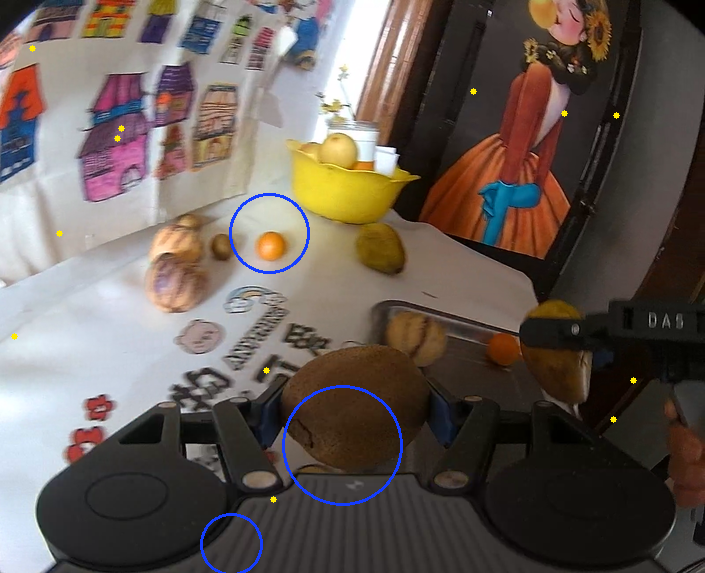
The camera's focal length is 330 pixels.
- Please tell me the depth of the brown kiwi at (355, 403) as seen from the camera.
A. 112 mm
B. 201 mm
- A
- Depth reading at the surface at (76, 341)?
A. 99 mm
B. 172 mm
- B
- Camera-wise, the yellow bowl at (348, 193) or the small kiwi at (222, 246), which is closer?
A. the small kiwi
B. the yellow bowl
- A
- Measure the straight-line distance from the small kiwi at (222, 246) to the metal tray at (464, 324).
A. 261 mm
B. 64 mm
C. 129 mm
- A
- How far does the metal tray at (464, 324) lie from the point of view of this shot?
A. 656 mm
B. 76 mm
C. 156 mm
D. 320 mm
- D
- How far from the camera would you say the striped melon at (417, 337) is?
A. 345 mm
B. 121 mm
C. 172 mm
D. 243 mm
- D
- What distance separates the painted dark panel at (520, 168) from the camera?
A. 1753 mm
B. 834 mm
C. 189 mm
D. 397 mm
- B
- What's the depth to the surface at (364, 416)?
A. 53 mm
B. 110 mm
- B
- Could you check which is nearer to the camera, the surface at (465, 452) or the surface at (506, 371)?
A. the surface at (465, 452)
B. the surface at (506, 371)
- A
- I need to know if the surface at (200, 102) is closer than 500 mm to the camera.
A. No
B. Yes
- B
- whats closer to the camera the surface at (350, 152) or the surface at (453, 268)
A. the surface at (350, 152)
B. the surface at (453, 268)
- A
